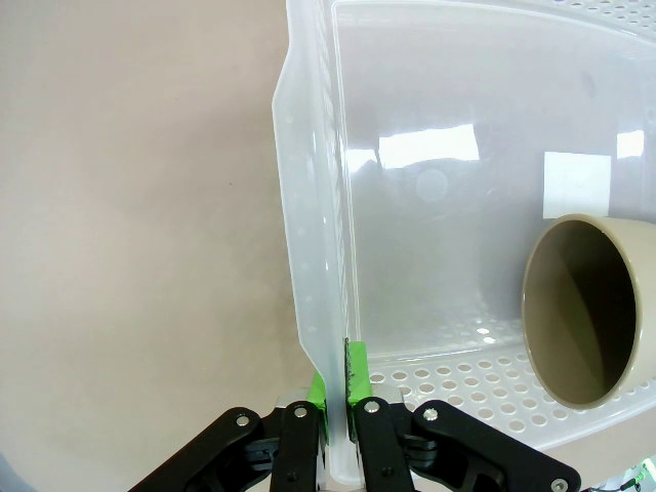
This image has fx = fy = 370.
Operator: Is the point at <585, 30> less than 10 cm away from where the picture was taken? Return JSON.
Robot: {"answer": false}
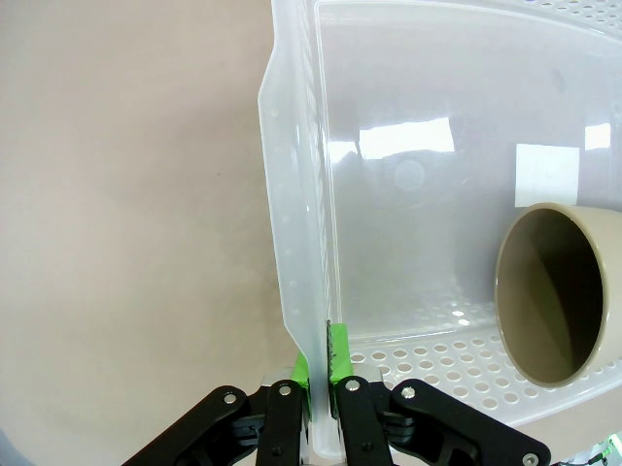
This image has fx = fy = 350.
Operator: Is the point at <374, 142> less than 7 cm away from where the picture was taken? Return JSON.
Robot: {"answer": false}
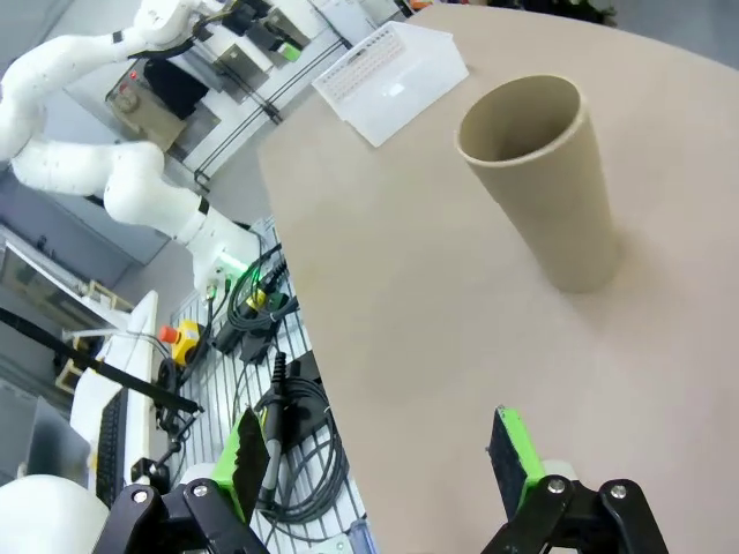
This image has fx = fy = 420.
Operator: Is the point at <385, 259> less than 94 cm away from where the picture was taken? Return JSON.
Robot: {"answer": true}
